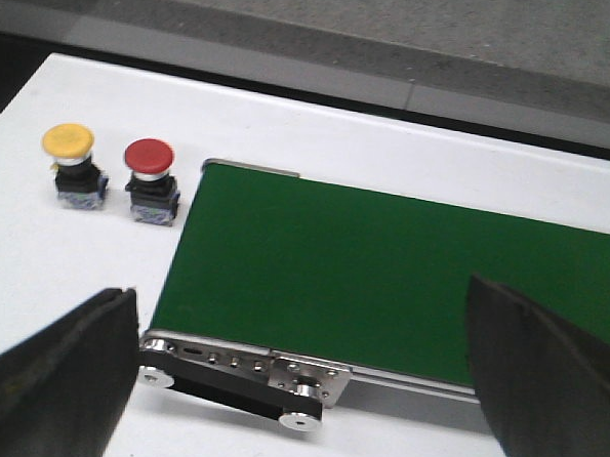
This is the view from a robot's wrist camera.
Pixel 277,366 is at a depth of 32.2cm.
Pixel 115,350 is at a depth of 9.8cm.
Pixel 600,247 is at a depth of 40.8cm.
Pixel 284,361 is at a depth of 31.6cm.
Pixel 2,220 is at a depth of 42.6cm.
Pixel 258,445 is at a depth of 34.7cm.
